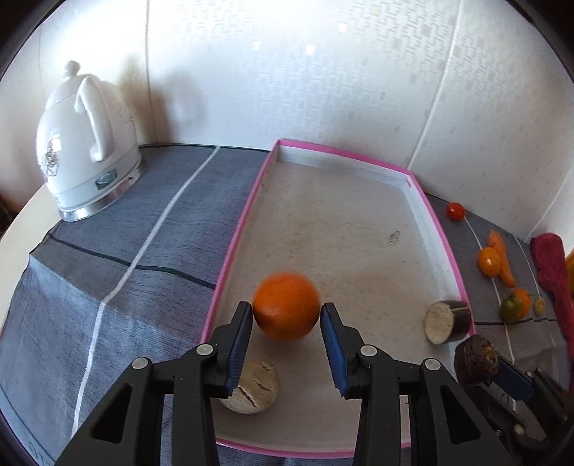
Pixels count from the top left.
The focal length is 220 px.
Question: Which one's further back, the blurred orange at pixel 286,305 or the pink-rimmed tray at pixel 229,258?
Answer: The pink-rimmed tray

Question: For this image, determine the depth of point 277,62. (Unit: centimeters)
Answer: Around 19 cm

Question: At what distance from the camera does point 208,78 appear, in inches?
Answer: Around 8 in

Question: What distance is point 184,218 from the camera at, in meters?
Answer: Around 0.19 m

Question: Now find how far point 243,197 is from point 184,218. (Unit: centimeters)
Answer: Around 6 cm

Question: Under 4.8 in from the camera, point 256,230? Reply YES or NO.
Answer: NO

